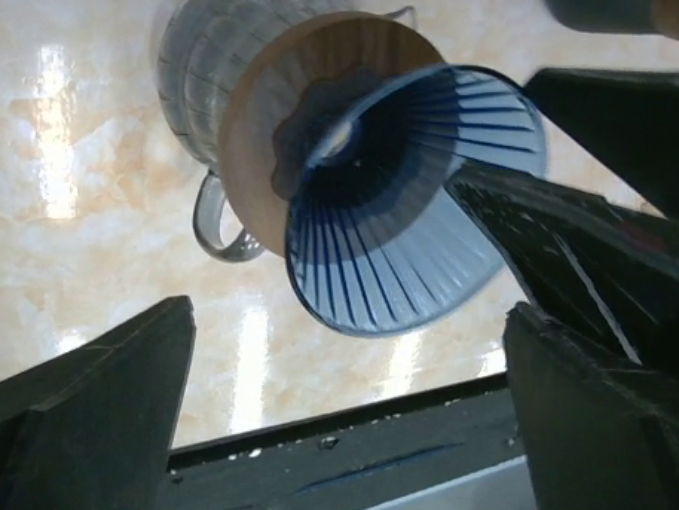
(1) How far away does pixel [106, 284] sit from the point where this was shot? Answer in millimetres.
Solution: Around 326 mm.
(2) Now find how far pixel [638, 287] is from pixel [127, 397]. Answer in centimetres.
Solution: It comes to 12 cm.
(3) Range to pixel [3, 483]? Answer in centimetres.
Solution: The depth is 7 cm.
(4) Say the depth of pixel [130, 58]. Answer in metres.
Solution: Somewhere near 0.27 m.
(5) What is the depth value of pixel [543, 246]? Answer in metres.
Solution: Estimated at 0.16 m.
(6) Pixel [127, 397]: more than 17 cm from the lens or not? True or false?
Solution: False.
